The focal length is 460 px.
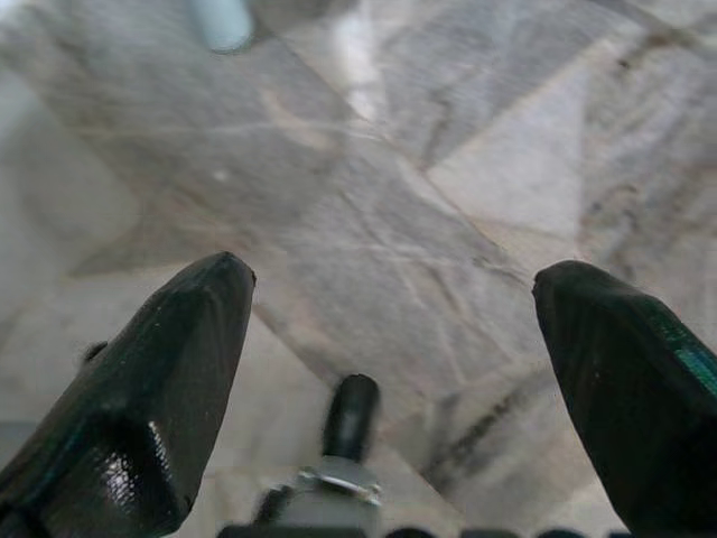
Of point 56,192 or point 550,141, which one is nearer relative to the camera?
point 550,141

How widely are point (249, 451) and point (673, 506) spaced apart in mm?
637

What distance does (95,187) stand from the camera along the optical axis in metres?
0.778

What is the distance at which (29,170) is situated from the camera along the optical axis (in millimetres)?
815

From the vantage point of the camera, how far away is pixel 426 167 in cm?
66.5

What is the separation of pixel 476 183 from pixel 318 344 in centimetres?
32.8

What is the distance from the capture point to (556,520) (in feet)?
2.024

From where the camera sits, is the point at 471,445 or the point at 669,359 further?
the point at 471,445

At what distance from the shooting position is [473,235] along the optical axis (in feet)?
2.160

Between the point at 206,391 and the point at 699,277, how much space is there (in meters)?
0.774

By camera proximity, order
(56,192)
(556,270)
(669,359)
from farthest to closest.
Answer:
1. (56,192)
2. (556,270)
3. (669,359)

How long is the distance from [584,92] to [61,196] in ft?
2.917

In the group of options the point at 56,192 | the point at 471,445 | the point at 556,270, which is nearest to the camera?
the point at 556,270

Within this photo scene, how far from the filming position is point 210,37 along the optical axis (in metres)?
0.689

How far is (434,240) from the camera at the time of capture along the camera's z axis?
65.6 centimetres

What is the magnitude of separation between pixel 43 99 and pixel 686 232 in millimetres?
1099

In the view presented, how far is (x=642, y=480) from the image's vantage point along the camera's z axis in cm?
6.8

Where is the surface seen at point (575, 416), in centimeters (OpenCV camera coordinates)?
(4.1, 3.0, 8.6)

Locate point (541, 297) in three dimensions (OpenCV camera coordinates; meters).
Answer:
(0.040, 0.008, 0.099)

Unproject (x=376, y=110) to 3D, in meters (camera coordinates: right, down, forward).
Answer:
(0.024, -0.225, 0.669)

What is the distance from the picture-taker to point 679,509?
0.062 m

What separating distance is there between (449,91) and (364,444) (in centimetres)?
51.4

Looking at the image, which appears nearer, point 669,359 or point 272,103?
point 669,359
